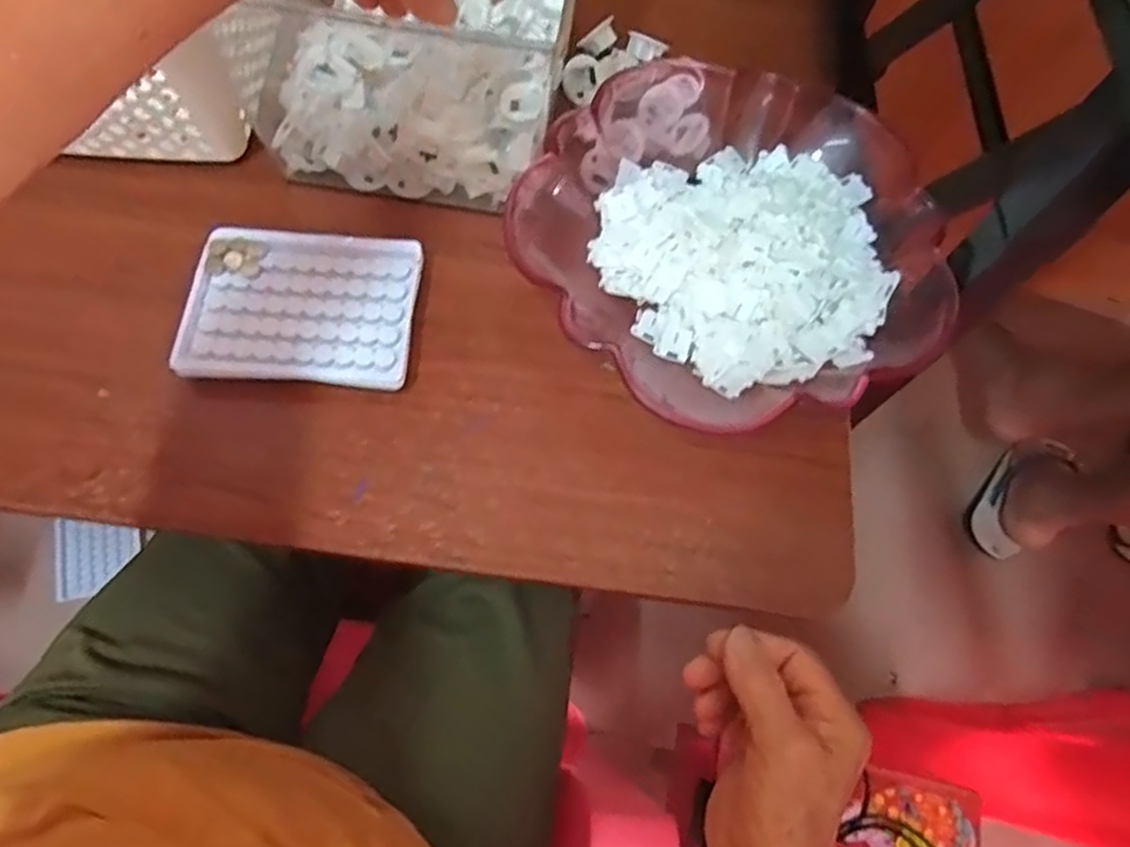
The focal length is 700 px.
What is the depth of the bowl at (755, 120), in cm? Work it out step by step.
Edge pixels: (504, 237), (941, 237)
Physical size ≈ 27.3 cm
Size in pixels = 941 − 504 = 437 px
Distance from the camera = focal length × physical size ÷ size in pixels = 700 × 27.3 ÷ 437 = 43.7 cm
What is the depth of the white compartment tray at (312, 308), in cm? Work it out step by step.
Edge pixels: (187, 298), (414, 314)
Physical size ≈ 13.7 cm
Size in pixels = √((414 − 187)² + (314 − 298)²) = 228 px
Distance from the camera = focal length × physical size ÷ size in pixels = 700 × 13.7 ÷ 228 = 42.1 cm
